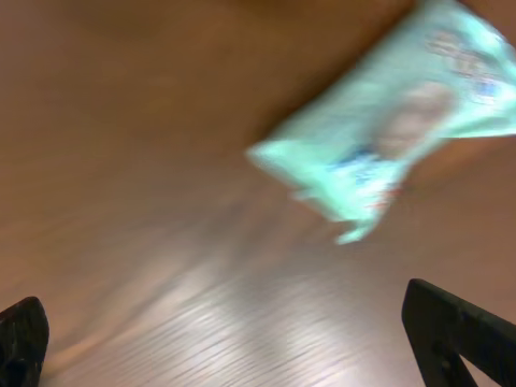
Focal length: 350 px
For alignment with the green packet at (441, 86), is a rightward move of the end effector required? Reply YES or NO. YES
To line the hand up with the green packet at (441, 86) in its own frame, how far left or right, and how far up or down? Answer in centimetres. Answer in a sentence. To center the green packet at (441, 86) on the tool axis, the gripper moves 12.0 centimetres to the right and 4.6 centimetres up.
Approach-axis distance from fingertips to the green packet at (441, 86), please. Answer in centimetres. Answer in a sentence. Along where the gripper points, the separation between its tips and the green packet at (441, 86) is 12.0 centimetres.
